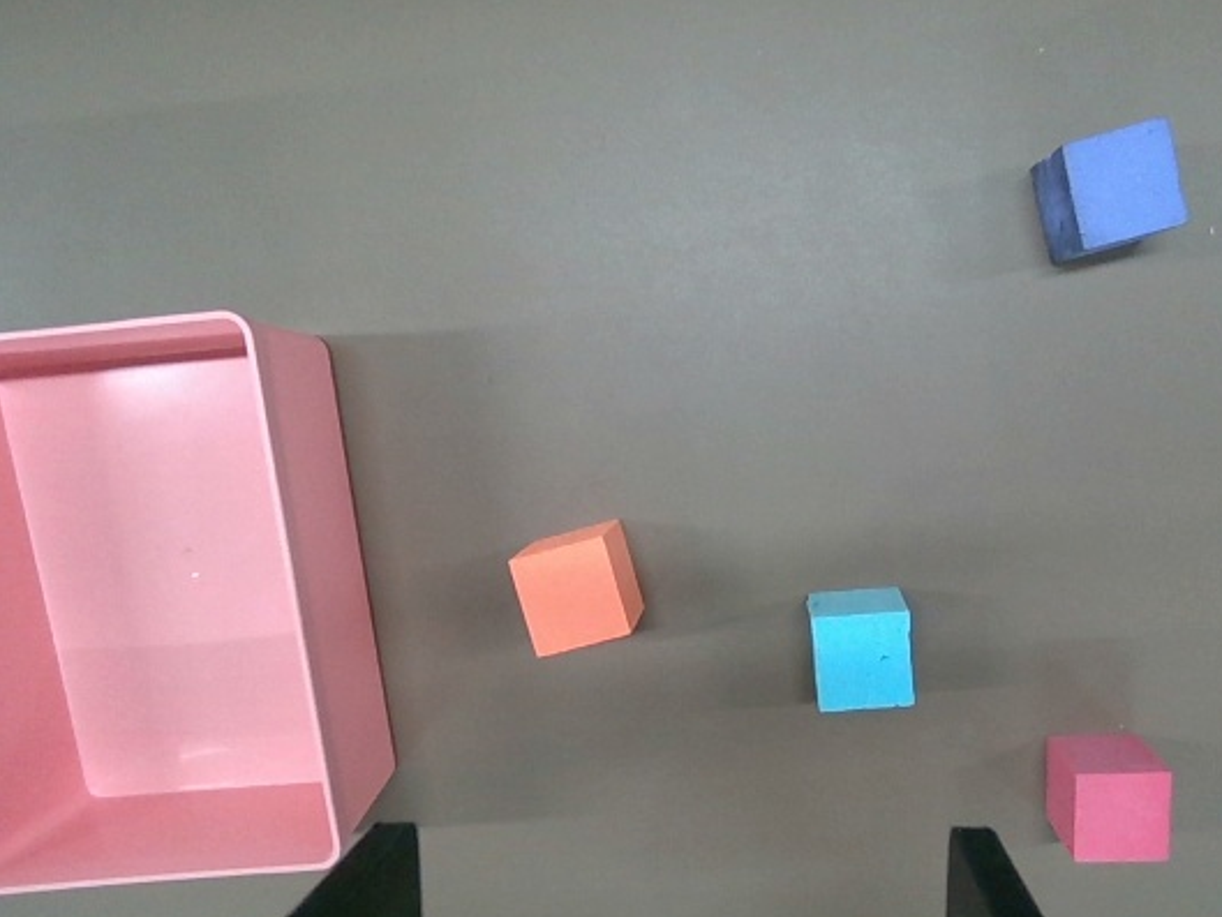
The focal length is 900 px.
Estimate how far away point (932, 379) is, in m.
0.564
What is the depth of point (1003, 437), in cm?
56.8
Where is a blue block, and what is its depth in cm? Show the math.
Pixel: (1109, 192)
Edge pixels: (1039, 210), (1177, 171)
Span in pixels = sqrt((1177 - 1039)^2 + (210 - 171)^2) = 143 px
Physical span: about 7.6 cm
Distance from the camera = focal length * physical span / span in pixels = 900 * 7.6 / 143 = 47.8 cm
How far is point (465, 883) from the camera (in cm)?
62.8
